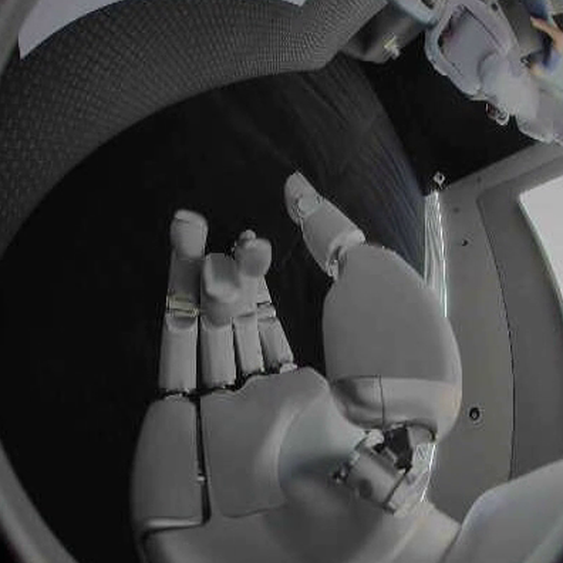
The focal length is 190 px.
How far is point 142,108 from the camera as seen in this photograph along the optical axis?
18.9cm

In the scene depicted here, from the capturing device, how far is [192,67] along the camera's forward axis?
7.81 inches

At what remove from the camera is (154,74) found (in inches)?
6.21

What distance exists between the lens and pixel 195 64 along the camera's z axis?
198mm
